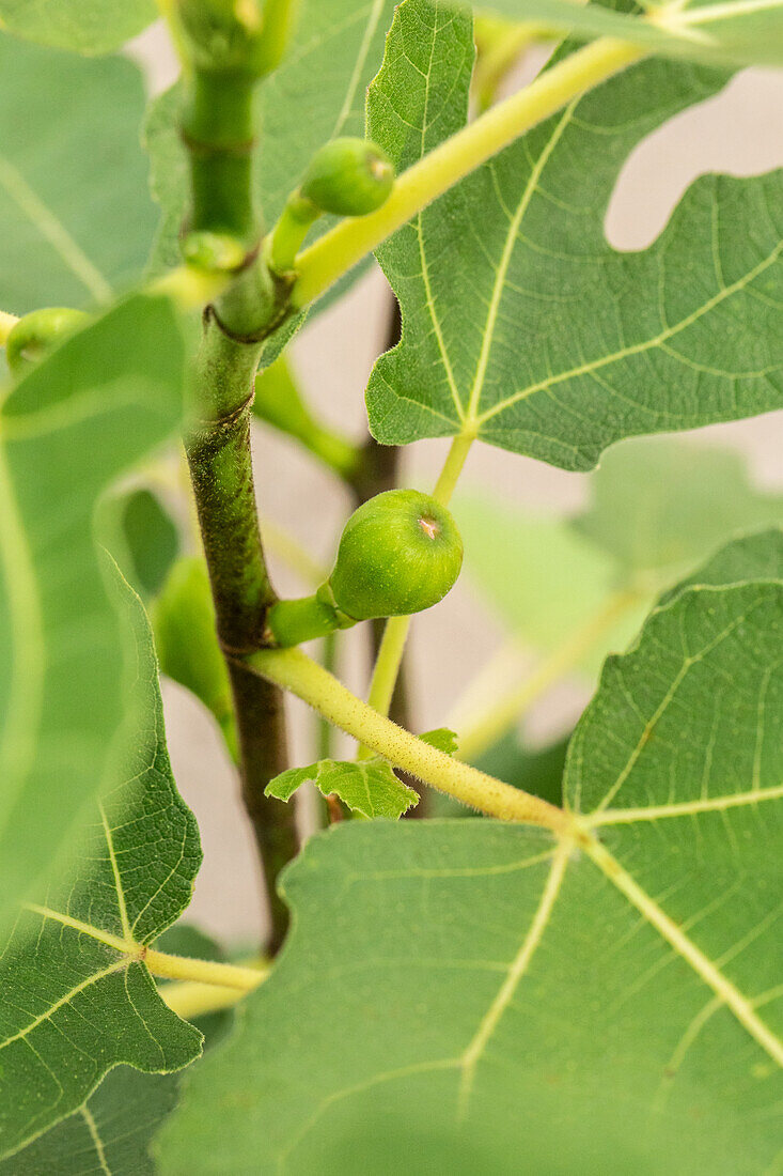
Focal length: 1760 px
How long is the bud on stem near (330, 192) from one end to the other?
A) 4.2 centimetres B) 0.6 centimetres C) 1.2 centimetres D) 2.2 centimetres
D) 2.2 centimetres
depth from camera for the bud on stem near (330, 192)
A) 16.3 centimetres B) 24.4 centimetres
B) 24.4 centimetres
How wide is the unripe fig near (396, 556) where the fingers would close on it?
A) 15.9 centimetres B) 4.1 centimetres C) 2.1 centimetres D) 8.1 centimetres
C) 2.1 centimetres
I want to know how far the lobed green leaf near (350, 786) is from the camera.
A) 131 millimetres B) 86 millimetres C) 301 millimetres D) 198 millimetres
C) 301 millimetres
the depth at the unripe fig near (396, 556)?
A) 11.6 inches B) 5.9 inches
A) 11.6 inches
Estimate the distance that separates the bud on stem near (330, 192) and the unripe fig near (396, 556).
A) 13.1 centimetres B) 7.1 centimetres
B) 7.1 centimetres
